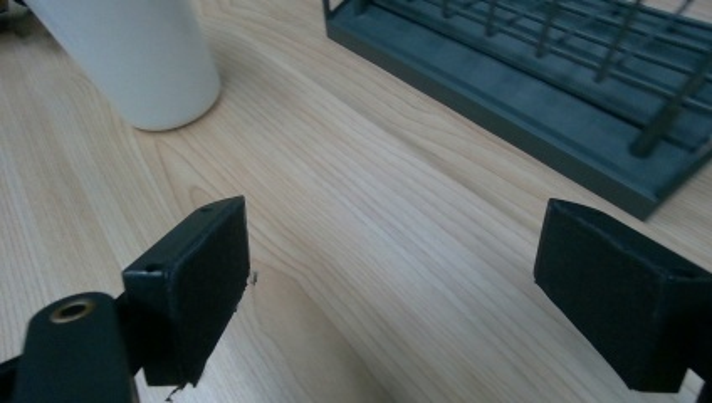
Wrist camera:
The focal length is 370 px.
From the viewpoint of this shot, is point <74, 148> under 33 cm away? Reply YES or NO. YES
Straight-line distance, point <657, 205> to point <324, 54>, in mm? 212 mm
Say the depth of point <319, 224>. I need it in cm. 17.4 cm
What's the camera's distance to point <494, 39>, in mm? 208 mm
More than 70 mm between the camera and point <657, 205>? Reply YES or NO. YES
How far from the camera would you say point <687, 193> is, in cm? 16.8 cm
